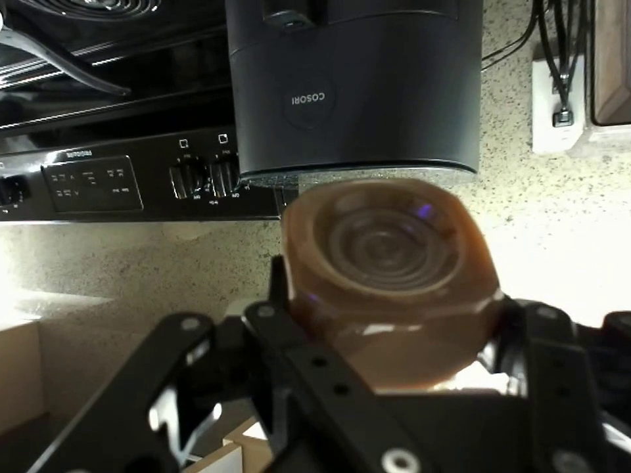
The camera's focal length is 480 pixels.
nearer to lens (point 395,440 / point 514,395): point 395,440
camera-to-point 254,387 distance: 12 centimeters
point 103,380 depth: 104 centimeters
farther from lens, point 289,272 or point 73,205: point 73,205
